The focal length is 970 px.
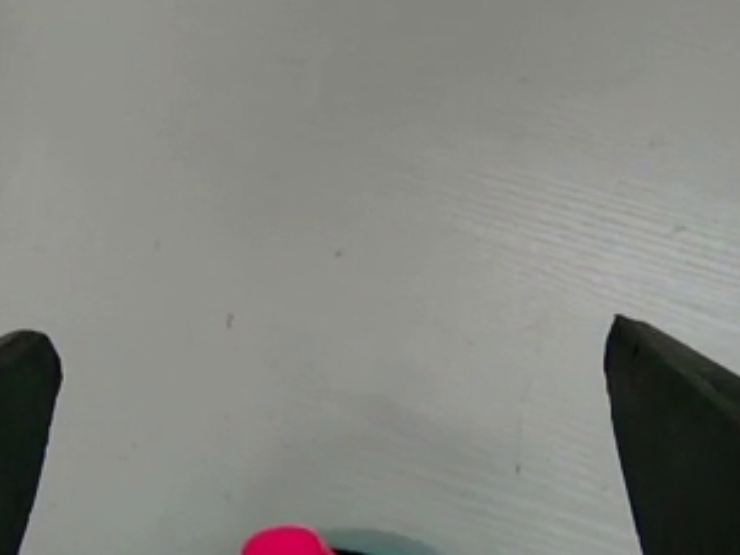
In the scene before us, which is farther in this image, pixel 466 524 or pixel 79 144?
pixel 79 144

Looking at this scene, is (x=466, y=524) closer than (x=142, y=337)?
Yes

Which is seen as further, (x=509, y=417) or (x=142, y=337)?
(x=142, y=337)

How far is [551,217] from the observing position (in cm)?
43.4

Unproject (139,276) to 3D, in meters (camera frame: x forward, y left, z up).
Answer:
(0.456, 0.109, 0.001)

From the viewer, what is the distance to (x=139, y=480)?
0.44 metres

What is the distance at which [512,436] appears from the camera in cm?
42.2

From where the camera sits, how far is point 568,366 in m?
0.42

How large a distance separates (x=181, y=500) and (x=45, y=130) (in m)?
0.19

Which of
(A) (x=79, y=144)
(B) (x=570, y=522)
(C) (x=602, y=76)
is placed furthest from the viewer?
(A) (x=79, y=144)

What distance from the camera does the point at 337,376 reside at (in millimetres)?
436

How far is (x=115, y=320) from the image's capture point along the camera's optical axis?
1.491 feet

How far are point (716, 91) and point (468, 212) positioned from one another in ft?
0.41

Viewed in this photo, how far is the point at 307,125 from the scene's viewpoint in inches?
17.95

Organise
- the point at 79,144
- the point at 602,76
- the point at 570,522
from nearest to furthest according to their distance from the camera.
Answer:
the point at 570,522 → the point at 602,76 → the point at 79,144

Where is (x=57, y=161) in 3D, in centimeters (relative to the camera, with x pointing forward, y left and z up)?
(47.1, 15.4, 5.7)

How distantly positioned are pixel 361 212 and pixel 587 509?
16.3cm

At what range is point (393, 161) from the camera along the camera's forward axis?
44.8 cm

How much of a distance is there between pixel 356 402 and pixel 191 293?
0.09 meters

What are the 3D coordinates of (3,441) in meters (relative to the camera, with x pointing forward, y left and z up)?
(0.129, 0.049, -0.022)

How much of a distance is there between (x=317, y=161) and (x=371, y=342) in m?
0.09

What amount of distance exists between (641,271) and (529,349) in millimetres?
60

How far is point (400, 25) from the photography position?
45.7 cm
